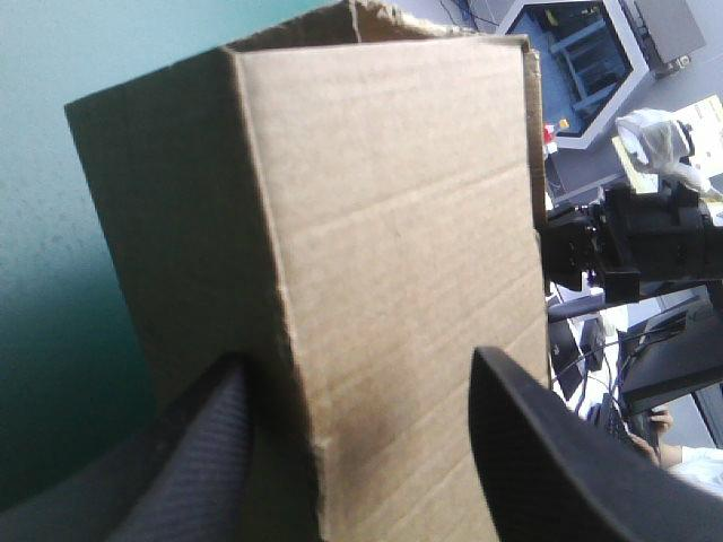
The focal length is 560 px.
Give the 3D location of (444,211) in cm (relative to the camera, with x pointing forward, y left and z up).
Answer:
(14.4, -2.3, 0.8)

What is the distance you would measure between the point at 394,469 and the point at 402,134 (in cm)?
7.8

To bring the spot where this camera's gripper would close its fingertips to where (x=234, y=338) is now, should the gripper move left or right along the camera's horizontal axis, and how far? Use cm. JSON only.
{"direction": "left", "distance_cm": 2.7}

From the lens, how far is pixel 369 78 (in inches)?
4.64

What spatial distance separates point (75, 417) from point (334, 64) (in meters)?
0.284

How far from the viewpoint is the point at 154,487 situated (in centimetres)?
7.0

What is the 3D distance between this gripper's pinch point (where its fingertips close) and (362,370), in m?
0.004

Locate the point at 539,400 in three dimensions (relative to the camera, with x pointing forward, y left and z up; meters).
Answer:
(0.092, -0.030, -0.026)

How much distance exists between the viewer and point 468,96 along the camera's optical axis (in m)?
0.150

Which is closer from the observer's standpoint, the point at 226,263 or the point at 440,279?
the point at 226,263

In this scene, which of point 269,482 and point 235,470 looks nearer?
point 235,470

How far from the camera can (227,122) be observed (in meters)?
0.097

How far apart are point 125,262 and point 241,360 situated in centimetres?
5.7

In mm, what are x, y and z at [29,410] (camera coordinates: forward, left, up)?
(295, 171, -88)

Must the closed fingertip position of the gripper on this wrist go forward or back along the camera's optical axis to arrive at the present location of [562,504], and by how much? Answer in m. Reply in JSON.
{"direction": "back", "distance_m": 0.048}

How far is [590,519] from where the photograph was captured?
0.209 ft

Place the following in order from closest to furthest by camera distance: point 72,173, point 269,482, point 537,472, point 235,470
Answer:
point 537,472 → point 235,470 → point 269,482 → point 72,173

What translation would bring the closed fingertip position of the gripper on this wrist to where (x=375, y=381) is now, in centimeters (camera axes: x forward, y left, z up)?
(0.5, -0.3, 0.1)

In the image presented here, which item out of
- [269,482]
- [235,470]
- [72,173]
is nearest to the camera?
[235,470]

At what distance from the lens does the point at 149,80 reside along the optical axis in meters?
0.113

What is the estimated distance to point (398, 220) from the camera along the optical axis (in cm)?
12.9

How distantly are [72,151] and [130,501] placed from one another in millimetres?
353

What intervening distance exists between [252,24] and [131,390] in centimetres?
41.1

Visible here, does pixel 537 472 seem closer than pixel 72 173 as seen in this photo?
Yes

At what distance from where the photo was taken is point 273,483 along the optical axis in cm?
12.4

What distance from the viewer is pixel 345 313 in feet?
0.381

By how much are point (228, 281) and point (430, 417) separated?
65mm
